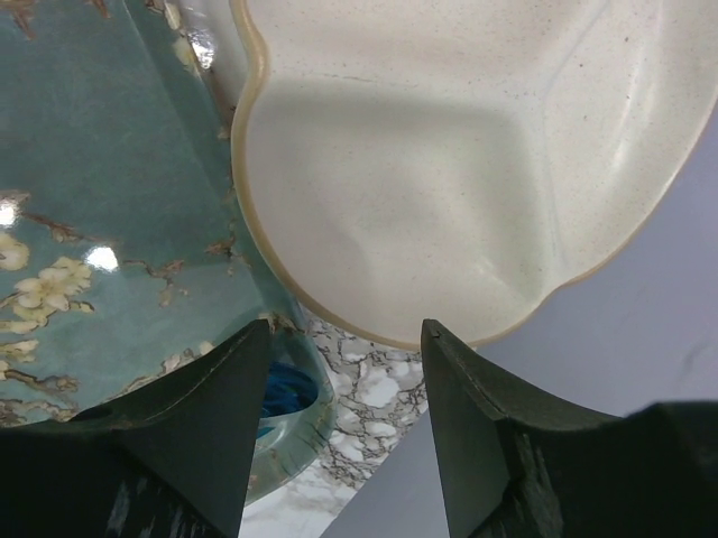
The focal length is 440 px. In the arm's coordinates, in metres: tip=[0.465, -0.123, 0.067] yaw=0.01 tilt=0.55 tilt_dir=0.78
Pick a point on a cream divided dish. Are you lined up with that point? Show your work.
Cream divided dish: pixel (447, 157)
Where the gripper would land: (332, 313)
Error right in the image ~ 0.057 m
Error up in the image ~ 0.045 m
Image right, in the arm's axes = (cos(yaw), sin(yaw)) = (cos(0.01), sin(0.01)) = (1.000, 0.010)
Image up, in the arm's axes = (-sin(yaw), cos(yaw)) = (-0.010, 1.000)
Move = error right * image right + error up * image up = 0.057 * (1.000, 0.010) + 0.045 * (-0.010, 1.000) = (0.057, 0.046) m
Goal = tip + move = (0.465, -0.123) + (0.057, 0.046) = (0.522, -0.077) m
Length of the move = sqrt(0.057**2 + 0.046**2) = 0.073 m
Lined up (within 0.02 m)? 0.073 >= 0.02, so no
